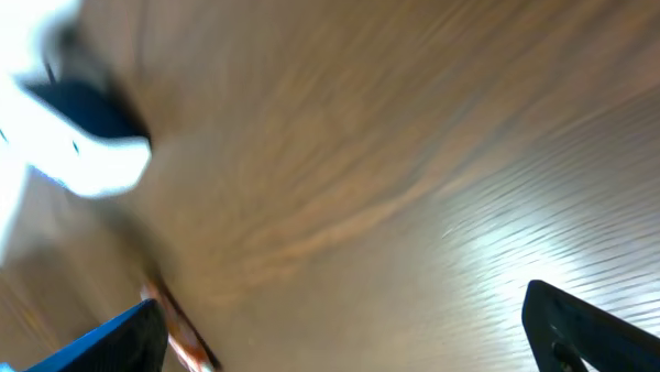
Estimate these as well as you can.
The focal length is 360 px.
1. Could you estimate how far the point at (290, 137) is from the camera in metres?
0.296 m.
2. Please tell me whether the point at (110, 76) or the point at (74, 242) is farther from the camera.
The point at (74, 242).
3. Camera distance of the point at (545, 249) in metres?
0.222 m.
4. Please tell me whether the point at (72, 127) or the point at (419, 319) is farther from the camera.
The point at (72, 127).
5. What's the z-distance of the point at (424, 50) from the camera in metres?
0.219 m.
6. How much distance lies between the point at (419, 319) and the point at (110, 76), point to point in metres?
0.405 m.
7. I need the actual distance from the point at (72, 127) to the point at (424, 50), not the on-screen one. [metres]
0.329 m.
